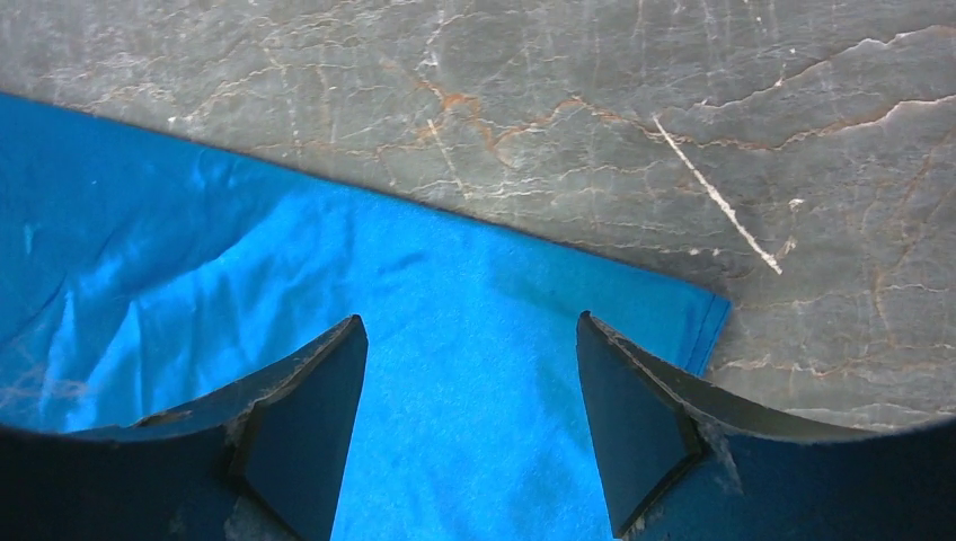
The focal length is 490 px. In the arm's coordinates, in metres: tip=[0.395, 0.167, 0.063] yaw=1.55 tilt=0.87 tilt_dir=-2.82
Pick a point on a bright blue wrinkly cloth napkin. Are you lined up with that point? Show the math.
Bright blue wrinkly cloth napkin: at (191, 256)
Spot straight below the gripper: (519, 303)
Offset right in the picture: about -0.187 m
Offset up in the picture: about 0.015 m
Picture right, in the arm's axes = (cos(yaw), sin(yaw)) = (cos(1.55), sin(1.55)) = (0.021, 1.000)
Picture up, in the arm's axes = (-sin(yaw), cos(yaw)) = (-1.000, 0.021)
Move = offset right * picture right + offset up * picture up = -0.187 * (0.021, 1.000) + 0.015 * (-1.000, 0.021) = (-0.019, -0.187) m
Goal = tip + move = (0.395, 0.167) + (-0.019, -0.187) = (0.376, -0.020) m
Distance to move = sqrt((-0.019)^2 + (-0.187)^2) = 0.188 m
Lined up (within 0.02 m)? 0.188 >= 0.02, so no
